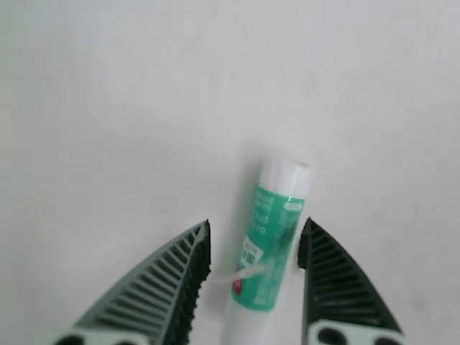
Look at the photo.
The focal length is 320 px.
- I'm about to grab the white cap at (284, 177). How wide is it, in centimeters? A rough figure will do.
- Something like 2 centimeters.
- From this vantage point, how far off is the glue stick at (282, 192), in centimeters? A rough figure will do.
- Depth: 13 centimeters.
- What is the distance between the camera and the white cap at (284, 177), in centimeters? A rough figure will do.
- Roughly 13 centimeters from the viewpoint.
